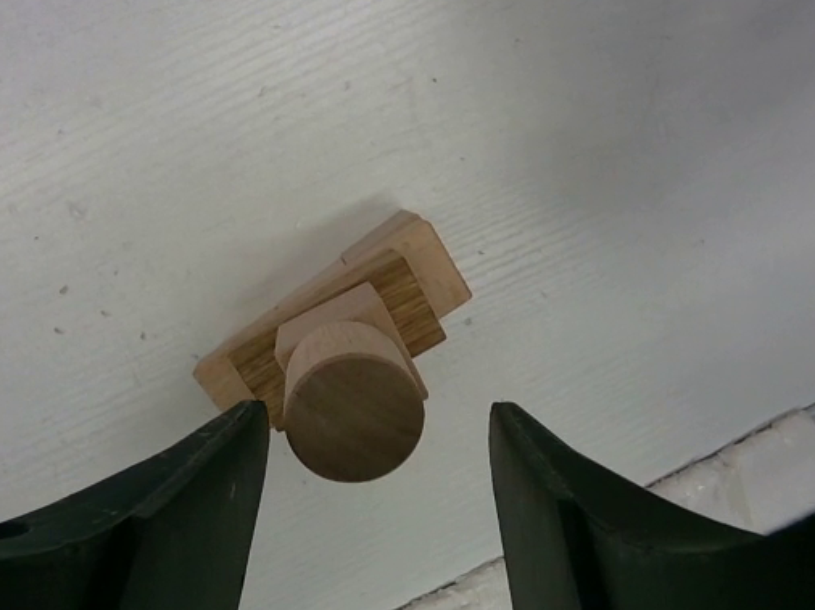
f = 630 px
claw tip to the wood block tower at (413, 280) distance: 0.059 m
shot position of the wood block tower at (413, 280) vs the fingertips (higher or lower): higher
